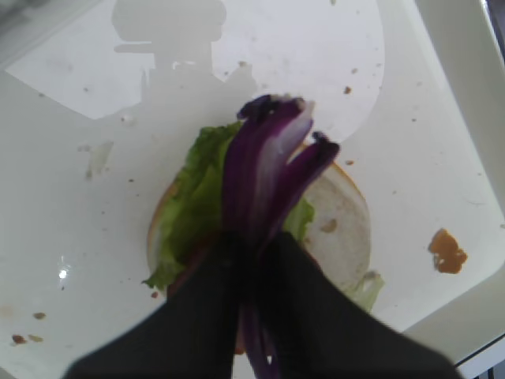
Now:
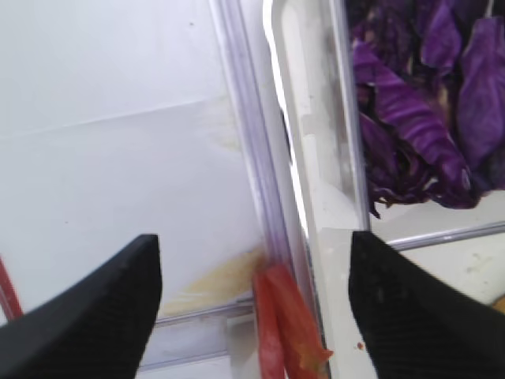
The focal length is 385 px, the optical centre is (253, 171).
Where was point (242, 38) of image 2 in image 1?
out of view
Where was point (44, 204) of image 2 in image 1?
out of view
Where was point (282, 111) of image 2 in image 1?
out of view
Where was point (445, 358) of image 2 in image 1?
on the gripper
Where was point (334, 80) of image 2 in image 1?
out of view
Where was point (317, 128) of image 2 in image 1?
out of view
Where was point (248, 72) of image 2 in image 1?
out of view
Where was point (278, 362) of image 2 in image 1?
out of view
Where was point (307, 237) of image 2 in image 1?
out of view
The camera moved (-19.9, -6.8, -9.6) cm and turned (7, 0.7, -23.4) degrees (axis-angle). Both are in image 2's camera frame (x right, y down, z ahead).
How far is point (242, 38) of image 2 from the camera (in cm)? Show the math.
Same point in image 1: out of view, so can't triangulate
Estimated depth ≈ 20.1 cm
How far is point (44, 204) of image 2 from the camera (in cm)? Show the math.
Same point in image 1: out of view, so can't triangulate
Estimated depth ≈ 22.1 cm
